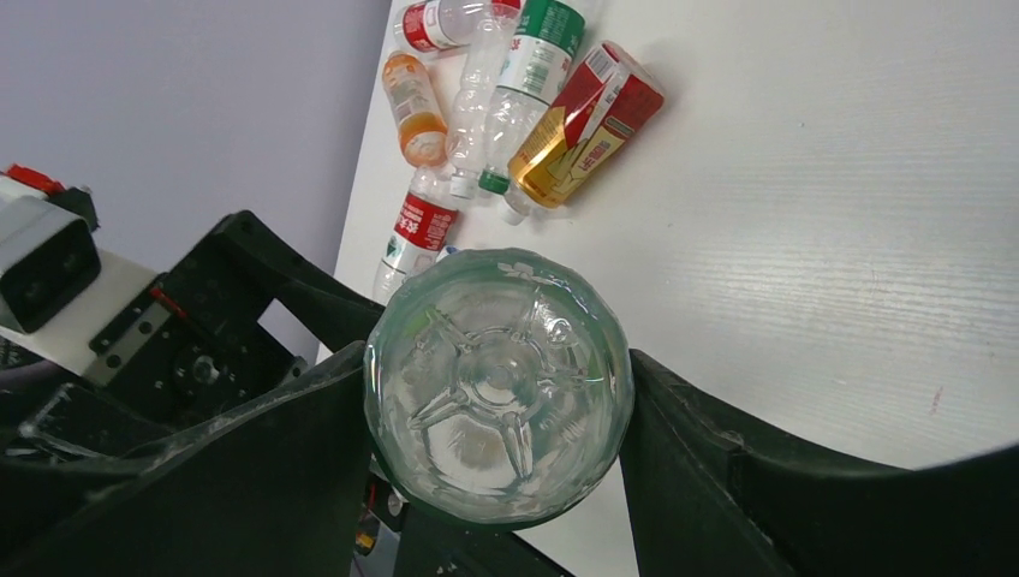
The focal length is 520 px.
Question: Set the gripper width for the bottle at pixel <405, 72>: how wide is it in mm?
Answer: Approximately 57 mm

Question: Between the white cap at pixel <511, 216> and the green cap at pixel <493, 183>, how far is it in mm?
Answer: Approximately 51 mm

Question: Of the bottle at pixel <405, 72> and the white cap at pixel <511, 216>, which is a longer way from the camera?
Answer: The bottle

